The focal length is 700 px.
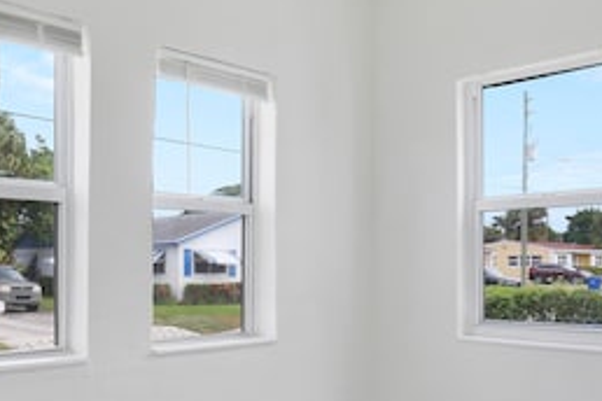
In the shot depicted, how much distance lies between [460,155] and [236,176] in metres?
1.12

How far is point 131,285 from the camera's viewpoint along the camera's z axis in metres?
2.55

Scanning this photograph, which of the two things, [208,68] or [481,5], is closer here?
[208,68]

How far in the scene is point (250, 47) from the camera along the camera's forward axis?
3.18 metres

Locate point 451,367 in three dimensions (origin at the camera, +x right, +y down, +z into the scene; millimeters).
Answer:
(704, 819, 3535)

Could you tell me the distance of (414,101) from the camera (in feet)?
12.4

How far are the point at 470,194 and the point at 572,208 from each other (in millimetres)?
461

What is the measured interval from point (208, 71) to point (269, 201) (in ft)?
2.11

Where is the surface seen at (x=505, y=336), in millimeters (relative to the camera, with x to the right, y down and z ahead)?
(925, 653, 3478)

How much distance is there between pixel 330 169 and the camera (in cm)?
359

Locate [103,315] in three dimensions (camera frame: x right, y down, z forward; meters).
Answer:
(-0.72, 0.42, 2.44)

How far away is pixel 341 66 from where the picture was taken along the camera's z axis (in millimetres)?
3717

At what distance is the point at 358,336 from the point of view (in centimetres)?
369

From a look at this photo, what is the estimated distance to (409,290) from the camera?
3.69 m

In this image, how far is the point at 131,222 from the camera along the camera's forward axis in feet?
8.44

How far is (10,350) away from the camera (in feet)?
7.44

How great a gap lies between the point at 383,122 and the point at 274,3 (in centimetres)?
92

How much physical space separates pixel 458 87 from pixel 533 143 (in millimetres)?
439

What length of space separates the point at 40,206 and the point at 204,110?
0.93m
